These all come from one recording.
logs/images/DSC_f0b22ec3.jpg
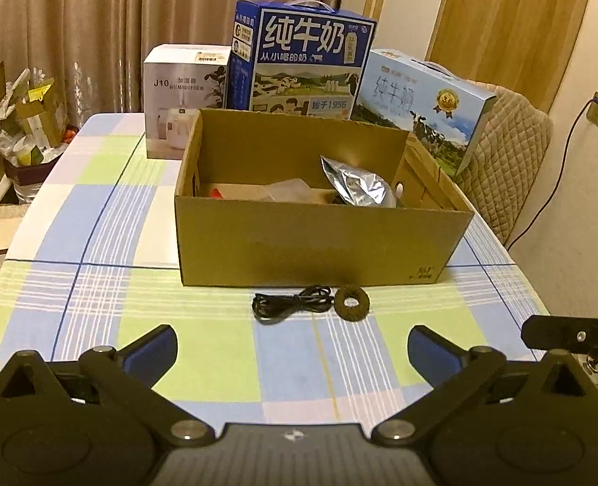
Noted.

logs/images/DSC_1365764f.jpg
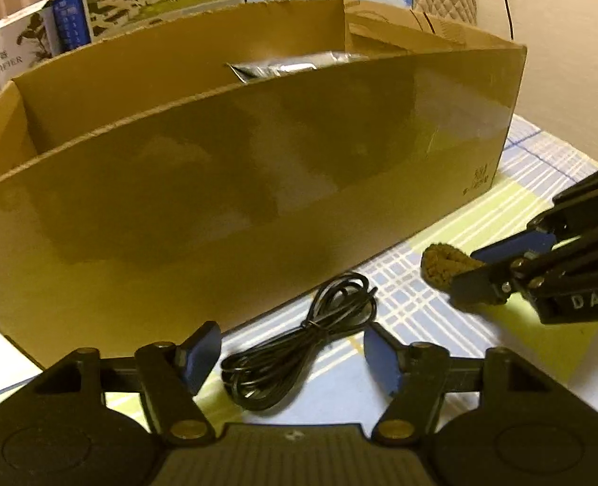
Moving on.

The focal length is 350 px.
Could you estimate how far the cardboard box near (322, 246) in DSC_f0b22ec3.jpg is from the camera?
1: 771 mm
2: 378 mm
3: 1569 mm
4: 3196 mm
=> 2
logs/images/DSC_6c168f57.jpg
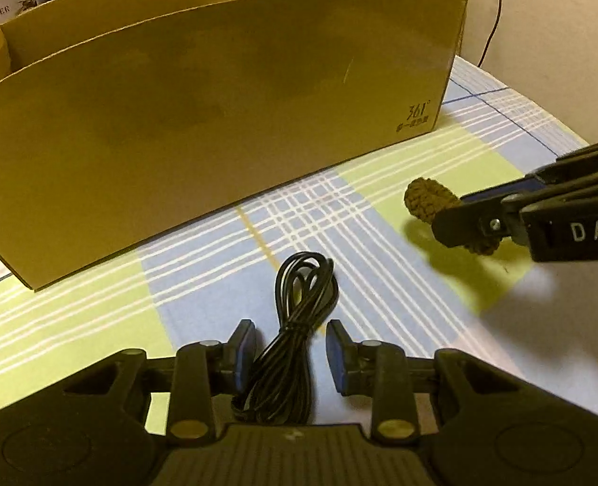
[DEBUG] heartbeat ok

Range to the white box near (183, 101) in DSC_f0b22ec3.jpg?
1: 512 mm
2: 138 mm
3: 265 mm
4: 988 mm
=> 1
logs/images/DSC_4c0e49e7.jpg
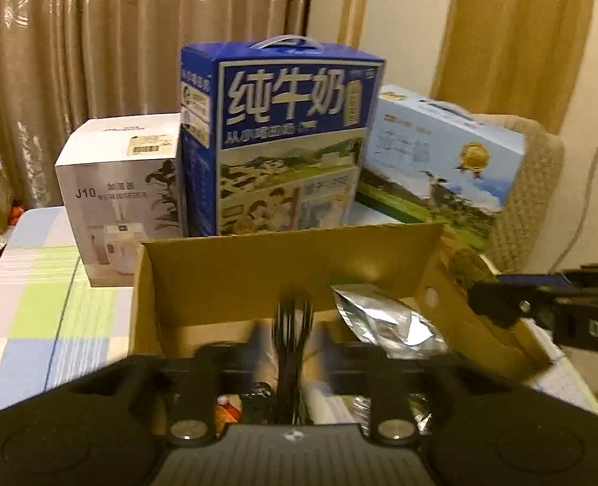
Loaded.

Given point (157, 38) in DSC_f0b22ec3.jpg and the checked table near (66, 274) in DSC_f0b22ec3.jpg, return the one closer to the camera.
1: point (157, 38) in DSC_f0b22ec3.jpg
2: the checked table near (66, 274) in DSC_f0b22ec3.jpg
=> 2
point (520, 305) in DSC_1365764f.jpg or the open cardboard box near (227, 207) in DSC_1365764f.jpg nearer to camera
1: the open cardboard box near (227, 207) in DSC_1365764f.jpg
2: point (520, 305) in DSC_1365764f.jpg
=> 1
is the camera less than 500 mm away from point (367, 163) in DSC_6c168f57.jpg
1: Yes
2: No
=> 1
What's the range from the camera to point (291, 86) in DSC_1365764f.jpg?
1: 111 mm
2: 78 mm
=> 1
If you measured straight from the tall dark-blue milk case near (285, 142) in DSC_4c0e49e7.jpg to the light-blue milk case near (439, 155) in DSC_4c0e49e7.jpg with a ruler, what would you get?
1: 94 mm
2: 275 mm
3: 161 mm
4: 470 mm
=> 2
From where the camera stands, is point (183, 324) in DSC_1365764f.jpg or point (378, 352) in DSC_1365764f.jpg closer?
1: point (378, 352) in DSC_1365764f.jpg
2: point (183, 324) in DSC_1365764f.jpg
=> 1
